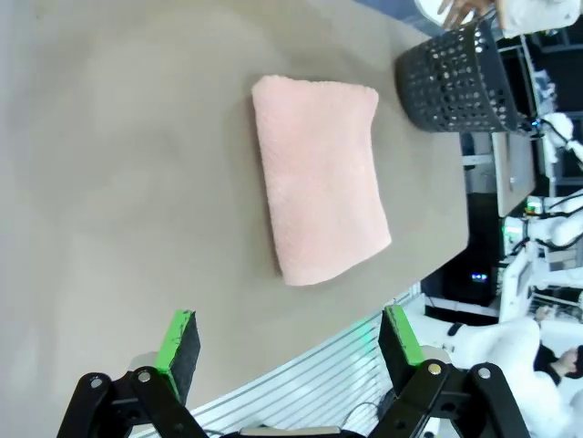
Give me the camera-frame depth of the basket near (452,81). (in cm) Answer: 50.7 centimeters, roughly.
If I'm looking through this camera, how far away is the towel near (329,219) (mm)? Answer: Close to 412 millimeters.
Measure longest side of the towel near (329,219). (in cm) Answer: 24.5 centimeters or so.
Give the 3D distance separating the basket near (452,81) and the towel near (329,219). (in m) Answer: I'd say 0.360 meters.
